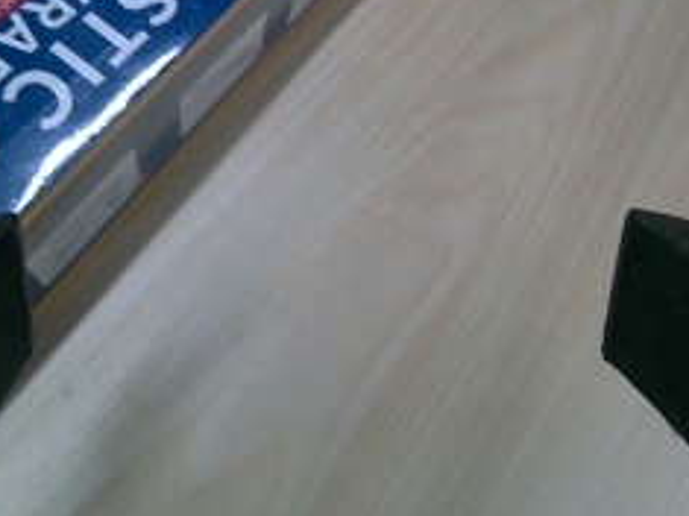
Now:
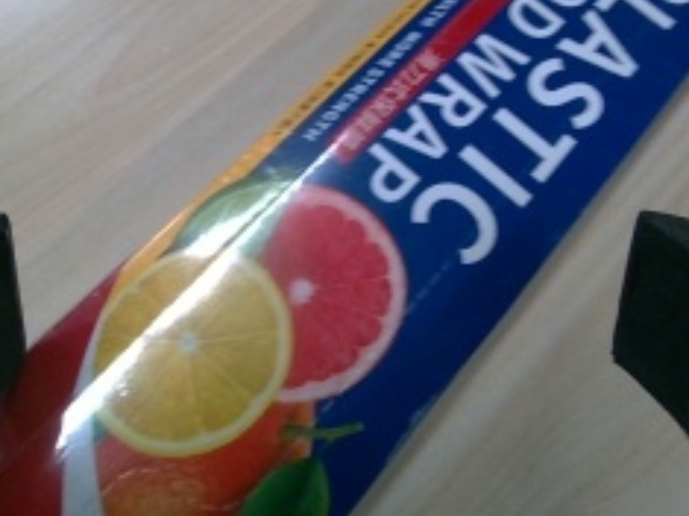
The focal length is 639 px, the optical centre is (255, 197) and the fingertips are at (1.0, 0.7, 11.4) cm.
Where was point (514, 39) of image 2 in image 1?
out of view
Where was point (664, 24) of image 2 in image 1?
out of view
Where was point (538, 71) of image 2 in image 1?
out of view
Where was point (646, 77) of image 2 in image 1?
out of view
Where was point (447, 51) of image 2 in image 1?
out of view
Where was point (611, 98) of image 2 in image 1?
[185, 2]
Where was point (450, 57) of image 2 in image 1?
out of view
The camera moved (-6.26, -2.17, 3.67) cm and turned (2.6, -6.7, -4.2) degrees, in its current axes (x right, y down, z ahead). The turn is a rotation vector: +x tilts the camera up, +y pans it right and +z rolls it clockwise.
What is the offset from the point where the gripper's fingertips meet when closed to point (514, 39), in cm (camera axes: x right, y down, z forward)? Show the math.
In image 1: out of view, so can't triangulate
Depth ~ 12.2 cm
Right of the camera = (x - centre x) * depth / focal length = (514 - 255) * 12.2 / 639 = 4.9 cm
Down from the camera = (y - centre y) * depth / focal length = (39 - 197) * 12.2 / 639 = -3.0 cm
From the fingertips = (right, down, depth) - fingertips = (4.9, -3.0, 12.2) - (1.0, 0.7, 11.4) = (3.9, -3.7, 0.8) cm
Between the fingers? no
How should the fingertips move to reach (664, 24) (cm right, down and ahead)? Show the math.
In image 1: out of view, so can't triangulate
Depth ~ 12.6 cm
Right of the camera = (x - centre x) * depth / focal length = (664 - 255) * 12.6 / 639 = 8.1 cm
Down from the camera = (y - centre y) * depth / focal length = (24 - 197) * 12.6 / 639 = -3.4 cm
From the fingertips = (right, down, depth) - fingertips = (8.1, -3.4, 12.6) - (1.0, 0.7, 11.4) = (7.1, -4.1, 1.2) cm
Between the fingers? no
